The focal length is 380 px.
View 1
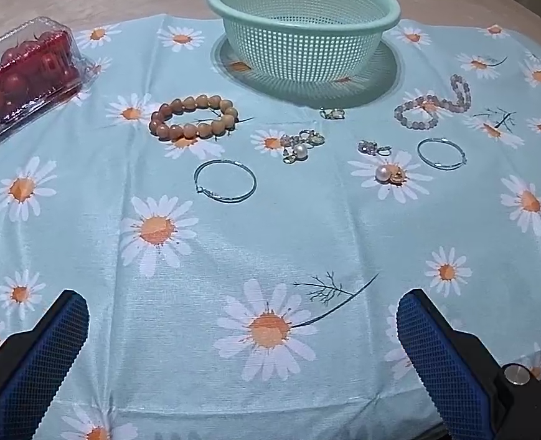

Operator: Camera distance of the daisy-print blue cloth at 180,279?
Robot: 238 mm
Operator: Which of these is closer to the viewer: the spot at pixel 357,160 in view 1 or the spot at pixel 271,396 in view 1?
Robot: the spot at pixel 271,396 in view 1
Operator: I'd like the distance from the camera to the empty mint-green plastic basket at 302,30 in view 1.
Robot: 297 mm
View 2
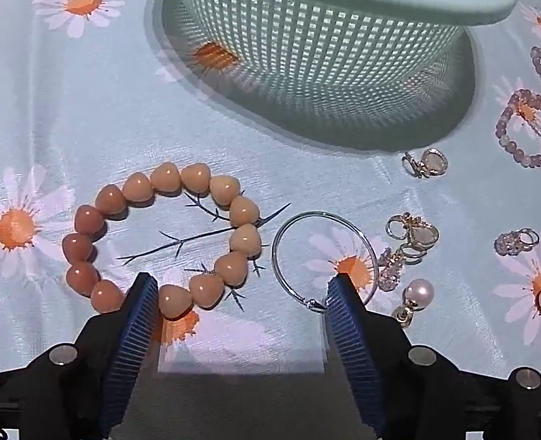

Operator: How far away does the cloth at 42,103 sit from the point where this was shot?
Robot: 158 mm
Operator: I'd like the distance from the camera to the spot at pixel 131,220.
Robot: 144 mm
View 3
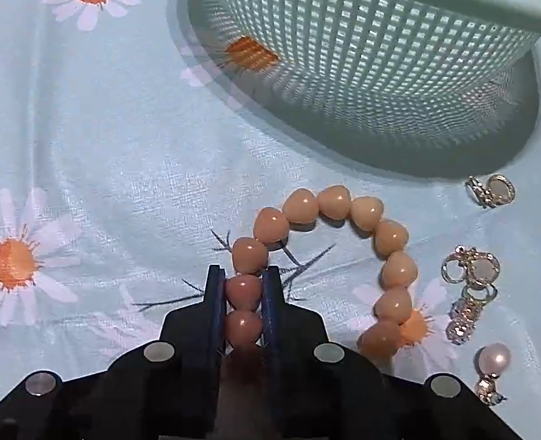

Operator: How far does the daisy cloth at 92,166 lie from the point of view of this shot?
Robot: 129 mm
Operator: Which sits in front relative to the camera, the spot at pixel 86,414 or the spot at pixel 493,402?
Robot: the spot at pixel 86,414
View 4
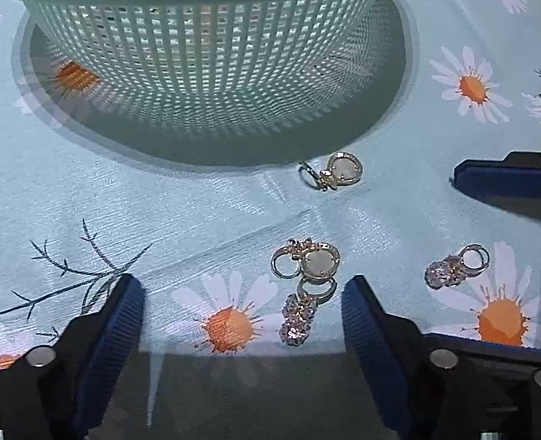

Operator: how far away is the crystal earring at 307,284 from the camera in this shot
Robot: 128 mm
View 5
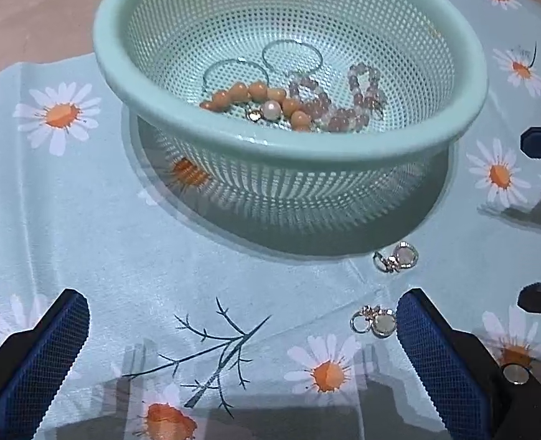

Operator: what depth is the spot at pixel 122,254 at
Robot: 180 mm
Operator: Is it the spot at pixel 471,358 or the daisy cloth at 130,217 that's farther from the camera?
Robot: the daisy cloth at 130,217
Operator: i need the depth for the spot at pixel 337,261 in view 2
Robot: 151 mm
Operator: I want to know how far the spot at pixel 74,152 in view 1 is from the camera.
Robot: 300 mm
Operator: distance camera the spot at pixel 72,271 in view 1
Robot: 236 mm
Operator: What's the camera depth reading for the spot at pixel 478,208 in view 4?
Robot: 149 mm
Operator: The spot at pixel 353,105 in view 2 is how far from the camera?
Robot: 186 mm
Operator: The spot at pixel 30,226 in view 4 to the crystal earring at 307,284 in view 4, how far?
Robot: 100 mm
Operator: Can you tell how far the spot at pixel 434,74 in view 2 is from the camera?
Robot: 206 mm
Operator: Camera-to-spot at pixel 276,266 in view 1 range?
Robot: 245 mm
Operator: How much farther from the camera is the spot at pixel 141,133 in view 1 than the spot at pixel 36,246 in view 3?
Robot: 202 mm
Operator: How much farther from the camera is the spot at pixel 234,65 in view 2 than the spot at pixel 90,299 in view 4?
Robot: 70 mm
